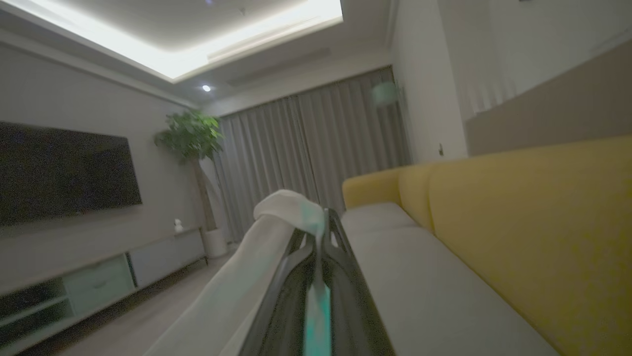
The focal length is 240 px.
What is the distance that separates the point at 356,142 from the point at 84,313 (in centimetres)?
331.4

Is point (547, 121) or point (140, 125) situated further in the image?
point (140, 125)

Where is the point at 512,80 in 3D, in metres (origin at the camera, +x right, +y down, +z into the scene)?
(1.078, -0.645, 1.297)

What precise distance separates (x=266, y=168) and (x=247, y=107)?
0.98 m

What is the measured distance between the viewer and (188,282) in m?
2.38

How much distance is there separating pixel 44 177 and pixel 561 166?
9.220 ft

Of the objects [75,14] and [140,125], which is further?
[140,125]

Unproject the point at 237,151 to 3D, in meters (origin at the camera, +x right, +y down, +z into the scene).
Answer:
(-1.257, -0.740, 3.863)

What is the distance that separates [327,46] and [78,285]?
344.3 cm

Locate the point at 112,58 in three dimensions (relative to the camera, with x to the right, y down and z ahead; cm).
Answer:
(-208.0, -143.2, 238.9)

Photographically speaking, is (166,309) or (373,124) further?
(373,124)

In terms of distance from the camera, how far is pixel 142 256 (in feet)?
6.82

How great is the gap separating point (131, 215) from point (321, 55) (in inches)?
118.88

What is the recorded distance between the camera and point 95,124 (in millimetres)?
2252

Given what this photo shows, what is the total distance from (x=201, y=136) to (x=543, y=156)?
10.900 ft

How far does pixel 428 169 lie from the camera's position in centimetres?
144.5

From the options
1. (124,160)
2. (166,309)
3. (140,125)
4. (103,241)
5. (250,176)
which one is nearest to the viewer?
(166,309)

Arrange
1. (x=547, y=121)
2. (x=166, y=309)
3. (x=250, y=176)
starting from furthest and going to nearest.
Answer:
(x=250, y=176) > (x=166, y=309) > (x=547, y=121)

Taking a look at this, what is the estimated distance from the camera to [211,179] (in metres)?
3.79

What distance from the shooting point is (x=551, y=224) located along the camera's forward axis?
1.456ft

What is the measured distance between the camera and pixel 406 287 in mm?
688

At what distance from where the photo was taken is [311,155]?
365.2 centimetres

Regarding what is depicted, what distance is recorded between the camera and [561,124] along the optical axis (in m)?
0.75
